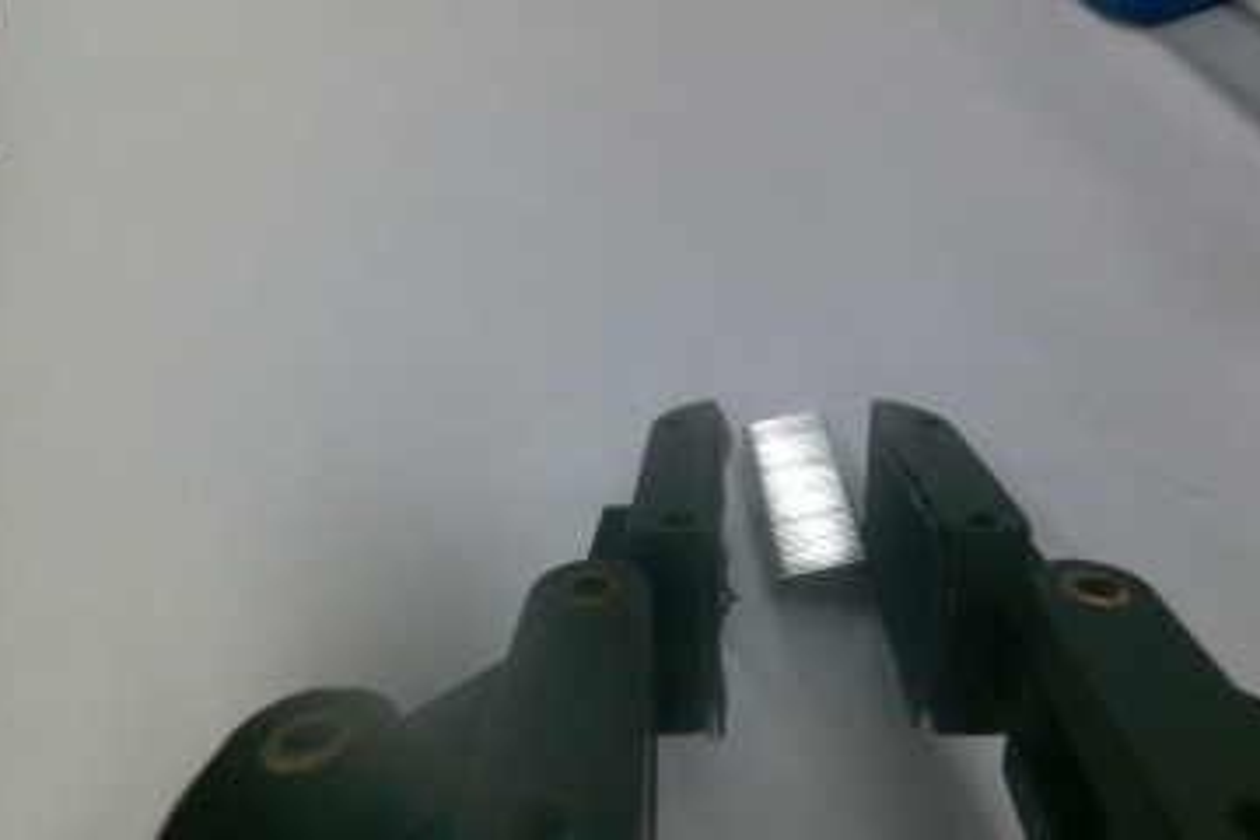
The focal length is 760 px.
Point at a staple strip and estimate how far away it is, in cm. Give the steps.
Pixel: (803, 495)
Edge pixels: (787, 414), (821, 568)
Size in pixels = √((821 − 787)² + (568 − 414)²) = 158 px
Real size ≈ 2.1 cm
Depth = focal length × real size ÷ size in pixels = 760 × 2.1 ÷ 158 = 10.1 cm
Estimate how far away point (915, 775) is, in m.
0.096
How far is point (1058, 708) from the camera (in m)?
0.057
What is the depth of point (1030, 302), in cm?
13.1
